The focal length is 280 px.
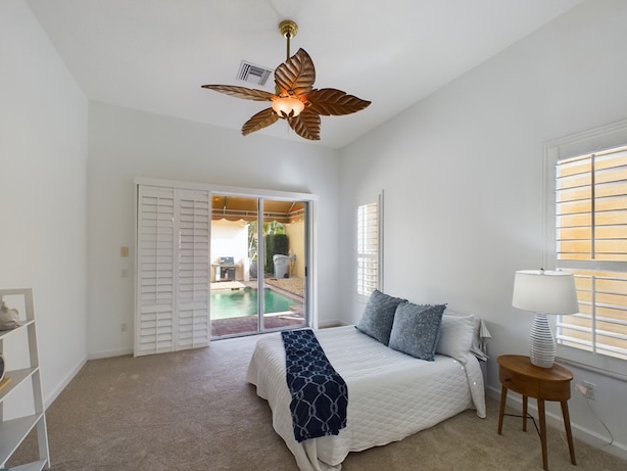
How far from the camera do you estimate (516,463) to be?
181 centimetres

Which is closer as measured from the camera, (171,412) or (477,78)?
(171,412)

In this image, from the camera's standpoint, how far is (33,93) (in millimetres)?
2191

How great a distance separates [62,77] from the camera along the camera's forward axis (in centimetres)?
268

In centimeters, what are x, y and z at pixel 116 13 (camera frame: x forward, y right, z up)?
(209, -150, 169)

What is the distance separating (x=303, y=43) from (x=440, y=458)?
10.9ft

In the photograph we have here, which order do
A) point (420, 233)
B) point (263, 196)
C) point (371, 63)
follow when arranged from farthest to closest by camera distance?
point (263, 196), point (420, 233), point (371, 63)

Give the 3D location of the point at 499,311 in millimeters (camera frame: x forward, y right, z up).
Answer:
(2517, 1660, -675)

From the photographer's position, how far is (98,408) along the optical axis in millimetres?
2363

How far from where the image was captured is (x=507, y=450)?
1.92m

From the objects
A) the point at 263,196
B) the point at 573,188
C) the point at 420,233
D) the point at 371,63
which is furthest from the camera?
the point at 263,196

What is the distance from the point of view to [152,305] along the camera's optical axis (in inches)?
139

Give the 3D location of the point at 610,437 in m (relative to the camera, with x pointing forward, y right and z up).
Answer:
(1.90, 1.98, -1.35)

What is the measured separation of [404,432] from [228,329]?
302cm

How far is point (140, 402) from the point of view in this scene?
247 centimetres

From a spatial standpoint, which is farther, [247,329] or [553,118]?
[247,329]

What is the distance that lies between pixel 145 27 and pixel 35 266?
2121mm

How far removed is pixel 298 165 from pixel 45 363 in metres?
3.87

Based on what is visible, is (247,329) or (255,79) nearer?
(255,79)

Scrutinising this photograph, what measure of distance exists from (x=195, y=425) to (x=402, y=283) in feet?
8.72

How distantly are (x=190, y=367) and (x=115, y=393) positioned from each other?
74cm

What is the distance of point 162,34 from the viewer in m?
2.30

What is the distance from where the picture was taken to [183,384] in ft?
9.17
